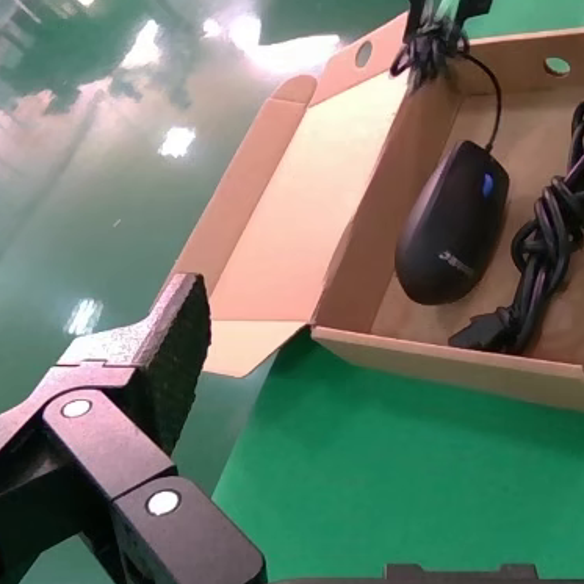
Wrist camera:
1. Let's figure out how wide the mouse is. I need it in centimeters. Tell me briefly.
About 6.1cm across.
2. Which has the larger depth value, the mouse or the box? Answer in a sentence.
The more distant is the box.
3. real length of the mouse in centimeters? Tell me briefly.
11.6cm, roughly.
